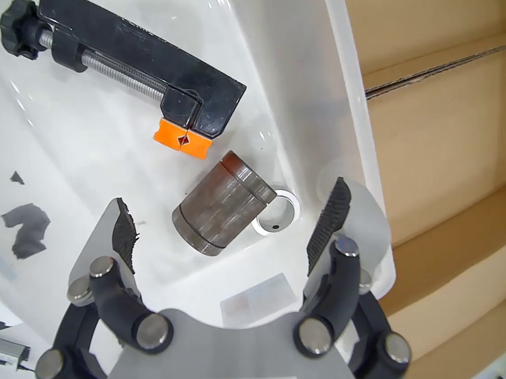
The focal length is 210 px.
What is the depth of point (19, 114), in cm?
14.9
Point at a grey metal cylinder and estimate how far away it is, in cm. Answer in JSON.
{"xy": [221, 209], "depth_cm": 15.3}
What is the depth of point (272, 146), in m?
0.193
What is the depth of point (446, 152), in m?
0.229
